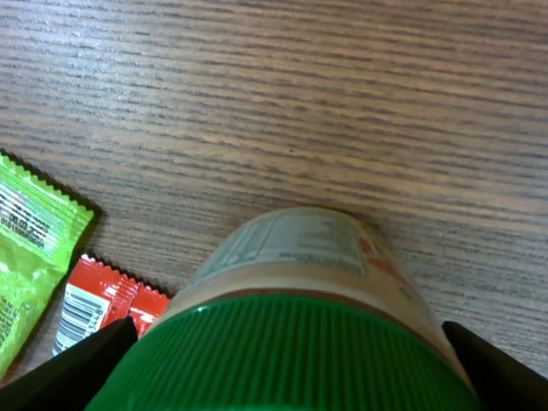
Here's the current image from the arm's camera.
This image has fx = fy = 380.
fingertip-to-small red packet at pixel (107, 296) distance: 67 millimetres
